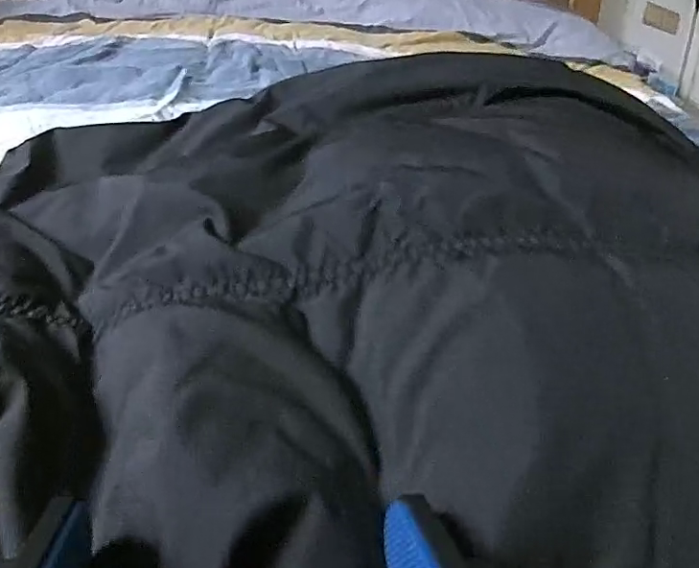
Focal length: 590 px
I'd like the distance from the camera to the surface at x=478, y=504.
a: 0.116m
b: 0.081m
a
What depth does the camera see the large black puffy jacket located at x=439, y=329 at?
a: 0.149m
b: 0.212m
a
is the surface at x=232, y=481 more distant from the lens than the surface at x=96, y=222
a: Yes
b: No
b
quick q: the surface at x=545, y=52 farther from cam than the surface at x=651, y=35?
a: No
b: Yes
a
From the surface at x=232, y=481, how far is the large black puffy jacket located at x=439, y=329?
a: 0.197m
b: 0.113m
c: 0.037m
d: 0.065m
d
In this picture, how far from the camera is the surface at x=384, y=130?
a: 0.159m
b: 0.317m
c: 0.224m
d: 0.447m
c
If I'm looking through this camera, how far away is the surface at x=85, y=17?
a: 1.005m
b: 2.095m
a
